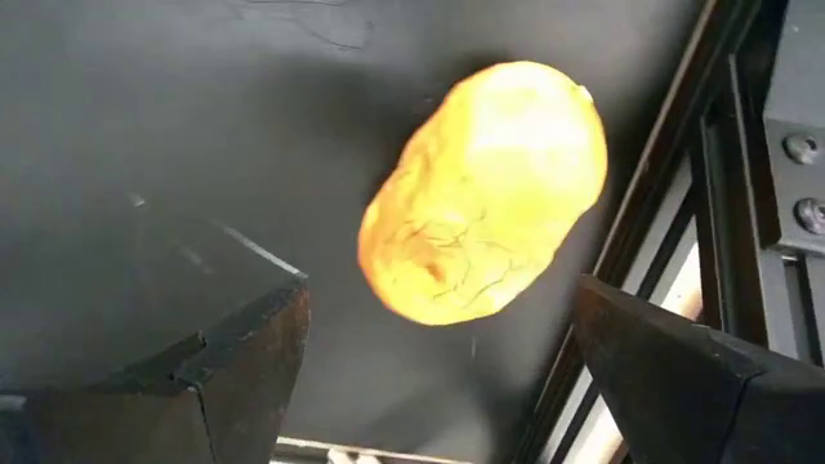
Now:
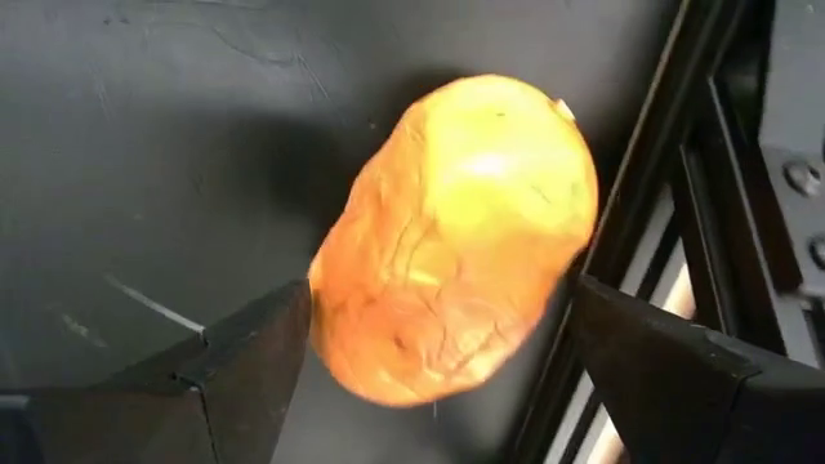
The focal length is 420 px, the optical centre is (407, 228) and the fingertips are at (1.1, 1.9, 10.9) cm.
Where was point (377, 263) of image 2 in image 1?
[421, 206]
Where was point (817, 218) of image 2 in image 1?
[809, 183]
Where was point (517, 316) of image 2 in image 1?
[529, 258]
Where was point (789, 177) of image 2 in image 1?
[787, 148]
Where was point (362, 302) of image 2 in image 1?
[407, 235]
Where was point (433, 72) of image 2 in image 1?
[479, 56]
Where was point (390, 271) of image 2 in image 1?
[430, 213]
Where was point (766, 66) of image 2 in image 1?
[776, 48]
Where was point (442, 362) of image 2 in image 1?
[466, 290]
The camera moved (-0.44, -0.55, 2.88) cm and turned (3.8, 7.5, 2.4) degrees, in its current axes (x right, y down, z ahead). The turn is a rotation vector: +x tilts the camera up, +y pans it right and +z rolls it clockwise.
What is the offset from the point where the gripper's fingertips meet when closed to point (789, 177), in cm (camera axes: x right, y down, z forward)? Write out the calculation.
Same point in image 1: (787, 148)
Lens distortion: small
Corrected for the turn = (787, 148) rotated by (-3.8, -7.5, -2.4) degrees = (691, 170)
Parallax in x = 691 - 789 = -98 px
Pixels from centre = 691 - 407 = 284 px
Depth = (focal length * move right - pixels from centre * move ahead) / parallax = (420 * (-0.44) - 284 * 2.88) / (-98) = (-184.8 - 817.92) / (-98) = -1002.72 / (-98) = 10.2 cm
Right of the camera = (x - centre x) * depth / focal length = (789 - 407) * 10.2 / 420 = 9.3 cm
Down from the camera = (y - centre y) * depth / focal length = (177 - 228) * 10.2 / 420 = -1.2 cm
From the fingertips = (right, down, depth) - fingertips = (9.3, -1.2, 10.2) - (1.1, 1.9, 10.9) = (8.2, -3.1, -0.7) cm
If I closed now, would that point be between the fingertips? no
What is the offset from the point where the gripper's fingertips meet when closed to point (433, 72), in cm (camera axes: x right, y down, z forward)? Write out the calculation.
Same point in image 1: (479, 56)
Lens distortion: small
Corrected for the turn = (479, 56) rotated by (-3.8, -7.5, -2.4) degrees = (416, 88)
Parallax in x = 416 - 433 = -17 px
Pixels from centre = 416 - 407 = 9 px
Depth = (focal length * move right - pixels from centre * move ahead) / parallax = (420 * (-0.44) - 9 * 2.88) / (-17) = (-184.8 - 25.92) / (-17) = -210.72 / (-17) = 12.4 cm
Right of the camera = (x - centre x) * depth / focal length = (433 - 407) * 12.4 / 420 = 0.8 cm
Down from the camera = (y - centre y) * depth / focal length = (72 - 228) * 12.4 / 420 = -4.6 cm
From the fingertips = (right, down, depth) - fingertips = (0.8, -4.6, 12.4) - (1.1, 1.9, 10.9) = (-0.3, -6.5, 1.5) cm
If I closed now, would that point be between the fingertips? no
